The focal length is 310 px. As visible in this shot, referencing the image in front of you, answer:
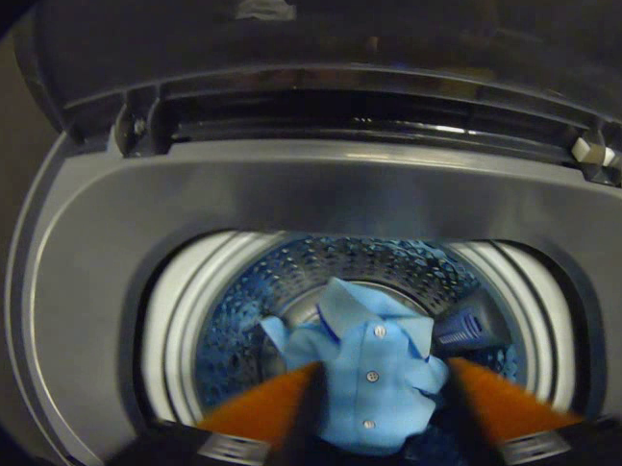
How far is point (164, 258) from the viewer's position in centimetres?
19.4

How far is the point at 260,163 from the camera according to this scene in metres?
0.126

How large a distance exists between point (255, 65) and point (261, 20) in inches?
0.90

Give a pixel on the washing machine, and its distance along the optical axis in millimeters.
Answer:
(362, 190), 136 millimeters

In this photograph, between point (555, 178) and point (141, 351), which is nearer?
point (555, 178)

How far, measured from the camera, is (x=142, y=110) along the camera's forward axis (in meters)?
0.126

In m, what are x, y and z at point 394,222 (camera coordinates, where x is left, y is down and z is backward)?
(-0.042, -0.006, -0.157)

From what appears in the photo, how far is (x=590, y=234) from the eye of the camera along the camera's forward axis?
0.406ft

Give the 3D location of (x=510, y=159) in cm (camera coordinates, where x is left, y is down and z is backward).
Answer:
(-8.5, -3.9, -11.3)

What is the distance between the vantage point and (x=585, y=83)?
0.257 feet

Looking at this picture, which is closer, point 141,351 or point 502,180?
point 502,180

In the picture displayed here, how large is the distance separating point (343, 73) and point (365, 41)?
0.057 feet

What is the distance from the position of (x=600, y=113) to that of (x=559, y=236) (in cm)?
8.7

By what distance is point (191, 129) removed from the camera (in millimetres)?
135

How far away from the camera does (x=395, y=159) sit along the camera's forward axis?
118 millimetres

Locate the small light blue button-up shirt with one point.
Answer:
(372, 372)

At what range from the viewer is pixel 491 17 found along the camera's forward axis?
7.1 centimetres

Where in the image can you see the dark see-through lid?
(382, 8)

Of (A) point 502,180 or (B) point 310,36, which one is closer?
(B) point 310,36

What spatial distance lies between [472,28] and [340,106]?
0.064 metres
